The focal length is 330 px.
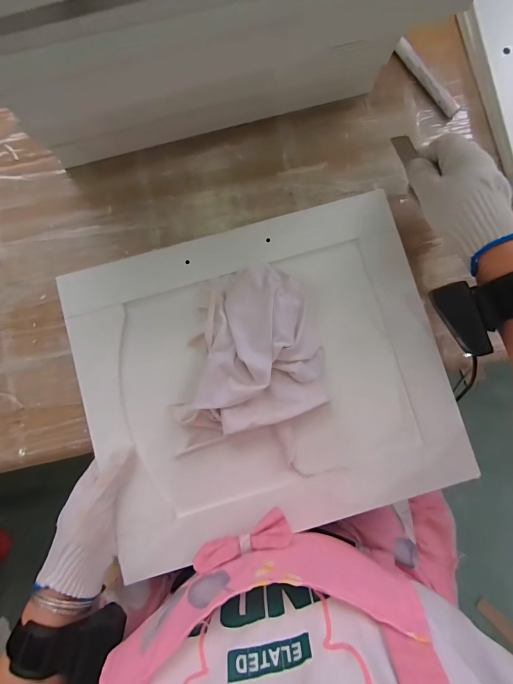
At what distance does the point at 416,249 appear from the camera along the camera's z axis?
1.297 ft

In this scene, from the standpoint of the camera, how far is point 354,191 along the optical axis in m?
0.394

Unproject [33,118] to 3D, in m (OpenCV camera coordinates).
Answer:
(-0.193, -0.195, 0.277)

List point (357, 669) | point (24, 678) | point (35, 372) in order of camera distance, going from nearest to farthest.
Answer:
1. point (357, 669)
2. point (24, 678)
3. point (35, 372)

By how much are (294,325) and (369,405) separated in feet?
0.414

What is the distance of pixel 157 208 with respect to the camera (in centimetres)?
38.7

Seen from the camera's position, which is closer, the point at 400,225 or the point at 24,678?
the point at 24,678

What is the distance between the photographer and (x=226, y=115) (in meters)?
0.360

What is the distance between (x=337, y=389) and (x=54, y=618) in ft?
1.120

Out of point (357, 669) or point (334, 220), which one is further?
point (334, 220)

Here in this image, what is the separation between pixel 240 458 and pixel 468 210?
32.6 cm

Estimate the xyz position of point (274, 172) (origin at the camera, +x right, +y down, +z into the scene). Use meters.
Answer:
(0.023, -0.208, 0.393)

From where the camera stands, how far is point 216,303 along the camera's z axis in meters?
0.346

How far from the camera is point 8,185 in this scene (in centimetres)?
38.3

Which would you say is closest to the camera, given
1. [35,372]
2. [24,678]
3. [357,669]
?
[357,669]

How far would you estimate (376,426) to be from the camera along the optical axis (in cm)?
37.8

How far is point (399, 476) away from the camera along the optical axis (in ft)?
1.230

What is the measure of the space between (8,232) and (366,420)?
466 mm

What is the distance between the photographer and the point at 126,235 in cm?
38.7

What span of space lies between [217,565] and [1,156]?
510 mm

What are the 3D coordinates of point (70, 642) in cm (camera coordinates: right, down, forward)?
(-16.6, 26.8, 31.5)

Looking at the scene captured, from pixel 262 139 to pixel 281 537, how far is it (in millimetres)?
436
